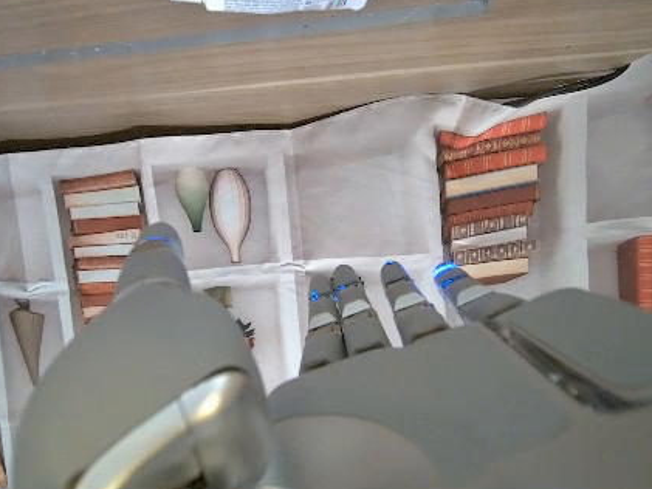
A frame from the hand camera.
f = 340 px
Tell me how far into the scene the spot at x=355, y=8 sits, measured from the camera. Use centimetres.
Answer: It's 23.5cm away.
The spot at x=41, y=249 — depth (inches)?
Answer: It's roughly 18.4in from the lens.
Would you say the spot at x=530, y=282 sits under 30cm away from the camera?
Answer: no
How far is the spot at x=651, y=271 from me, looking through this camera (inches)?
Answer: Approximately 18.9in.
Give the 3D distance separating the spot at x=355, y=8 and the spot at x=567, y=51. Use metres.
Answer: ~0.248m
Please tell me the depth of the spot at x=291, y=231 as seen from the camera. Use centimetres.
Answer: Somewhere near 50.1cm.
